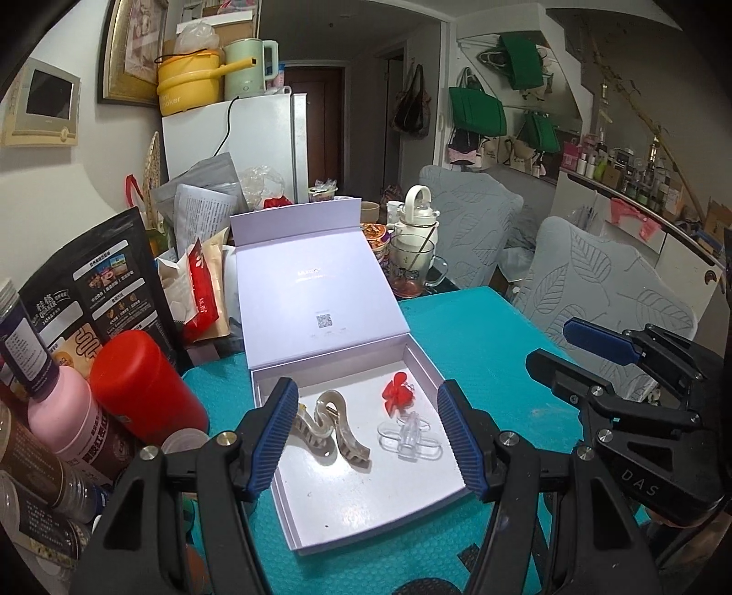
Please report the distance between the lens and pixel (409, 335).
Pixel (409, 335) sits about 383 mm away.

Need depth of pixel (306, 501) from the camera.
Roughly 246 mm from the viewpoint.

is pixel (189, 355) behind pixel (445, 300) depth-wise
no

